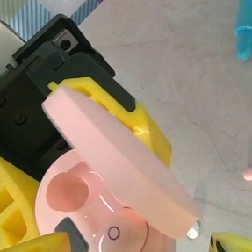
Which object, the point at (163, 57) or the seated earbud at pixel (115, 242), has more distance to the camera?
It's the point at (163, 57).
What depth does the camera see the case at pixel (120, 172) at?
About 85 millimeters.
I want to know how far the case at pixel (120, 172) is from the seated earbud at pixel (115, 242).
Close to 34 millimeters.
How far back from the lens is the point at (65, 189)?
About 130 millimeters.
Let me know the depth of the point at (111, 204).
Close to 117 millimeters.
